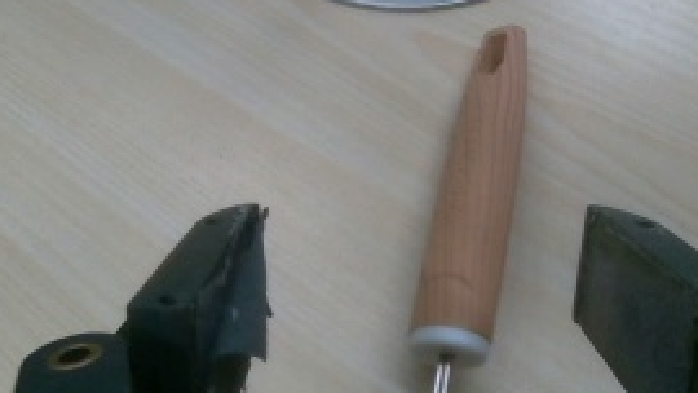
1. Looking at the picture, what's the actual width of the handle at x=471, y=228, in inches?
The handle at x=471, y=228: about 0.8 inches.
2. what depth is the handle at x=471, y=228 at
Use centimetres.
About 15.3 centimetres from the camera.
